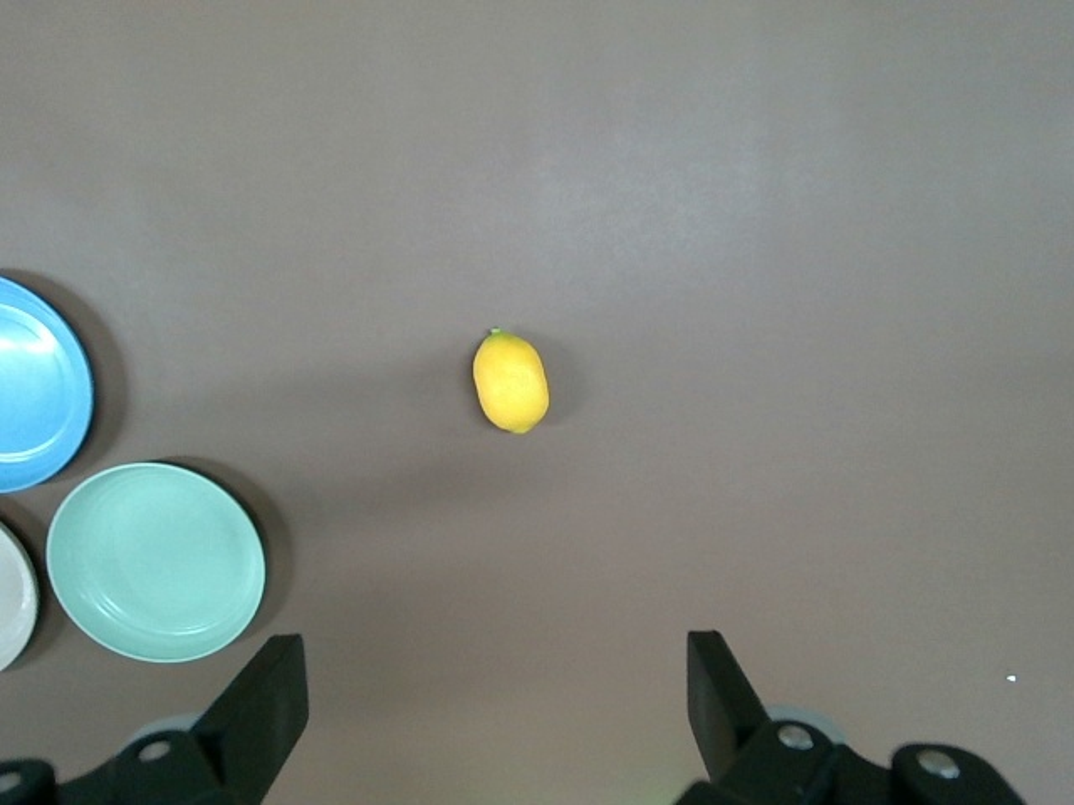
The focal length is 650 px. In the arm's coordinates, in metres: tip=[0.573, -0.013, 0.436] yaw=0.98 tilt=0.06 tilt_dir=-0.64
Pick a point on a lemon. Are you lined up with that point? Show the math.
Lemon: pixel (509, 369)
Spot straight below the gripper: (524, 393)
Gap right in the image ≈ -0.013 m
Gap up in the image ≈ 0.020 m
Image right, in the arm's axes = (cos(yaw), sin(yaw)) = (cos(0.98), sin(0.98)) = (0.557, 0.830)
Image up, in the arm's axes = (-sin(yaw), cos(yaw)) = (-0.830, 0.557)
Move = gap right × image right + gap up × image up = -0.013 × (0.557, 0.830) + 0.020 × (-0.830, 0.557) = (-0.024, 0.000) m
Target = tip + move = (0.573, -0.013) + (-0.024, 0.000) = (0.549, -0.013) m
Distance to move = √((-0.024)² + 0.000²) = 0.024 m
Lined up (within 0.02 m)? 0.024 ≥ 0.02, so no
